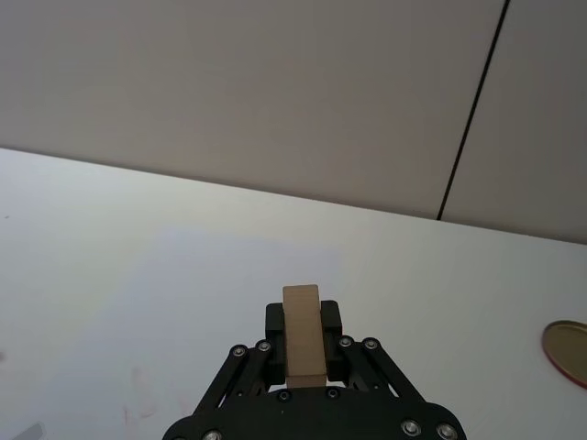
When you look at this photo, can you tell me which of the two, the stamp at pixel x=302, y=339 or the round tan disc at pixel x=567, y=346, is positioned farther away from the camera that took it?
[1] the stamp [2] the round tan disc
[2] the round tan disc
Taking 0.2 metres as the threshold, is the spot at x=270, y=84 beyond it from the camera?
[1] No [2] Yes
[2] Yes
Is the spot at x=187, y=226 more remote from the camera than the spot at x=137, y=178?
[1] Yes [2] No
[2] No
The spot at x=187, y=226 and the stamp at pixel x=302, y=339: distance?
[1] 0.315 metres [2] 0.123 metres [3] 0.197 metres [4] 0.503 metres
[1] 0.315 metres
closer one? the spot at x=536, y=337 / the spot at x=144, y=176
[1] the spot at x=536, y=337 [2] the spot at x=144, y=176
[1] the spot at x=536, y=337
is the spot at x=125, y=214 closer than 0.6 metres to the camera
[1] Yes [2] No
[1] Yes
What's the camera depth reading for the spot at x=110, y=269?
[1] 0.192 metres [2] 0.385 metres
[2] 0.385 metres
